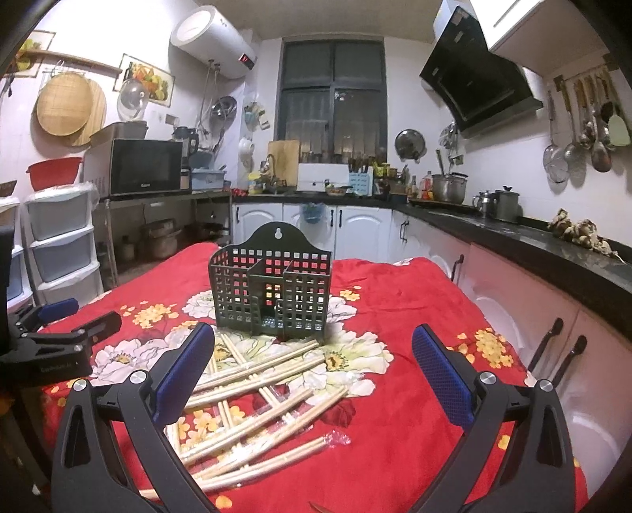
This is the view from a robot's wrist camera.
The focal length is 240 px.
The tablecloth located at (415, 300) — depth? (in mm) around 451 millimeters
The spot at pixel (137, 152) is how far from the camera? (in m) around 0.806 meters
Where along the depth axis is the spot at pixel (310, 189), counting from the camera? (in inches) around 90.6 inches
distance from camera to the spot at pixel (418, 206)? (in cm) around 124.1 centimeters
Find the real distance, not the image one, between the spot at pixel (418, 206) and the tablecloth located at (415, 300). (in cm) around 95.2 centimeters
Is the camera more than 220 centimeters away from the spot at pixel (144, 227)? no
